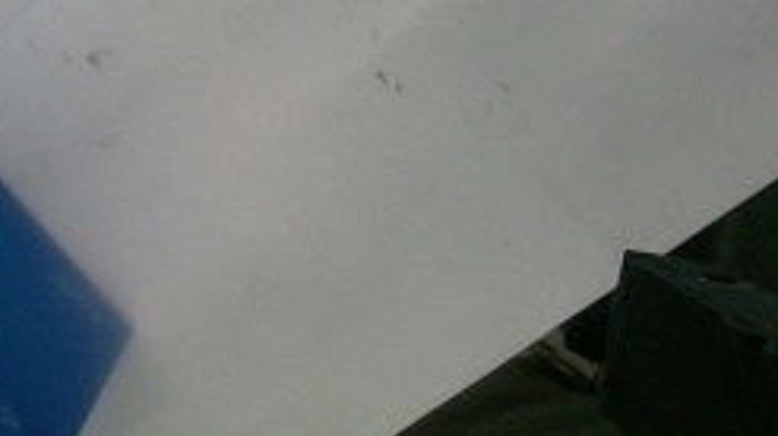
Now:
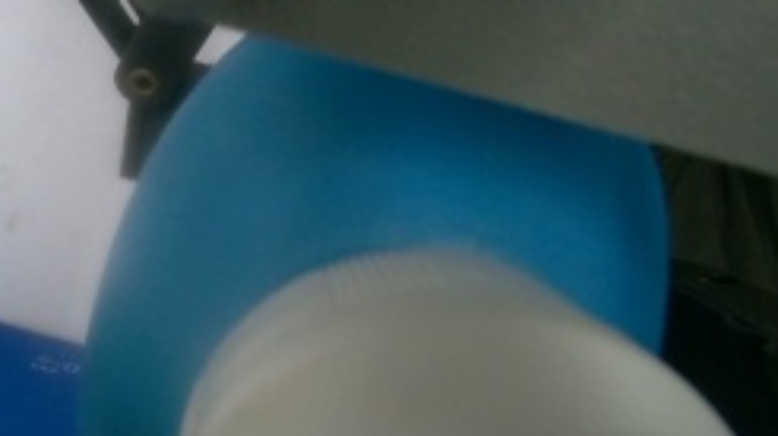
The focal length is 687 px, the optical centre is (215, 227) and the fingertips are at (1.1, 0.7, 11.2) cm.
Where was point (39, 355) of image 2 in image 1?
[62, 273]
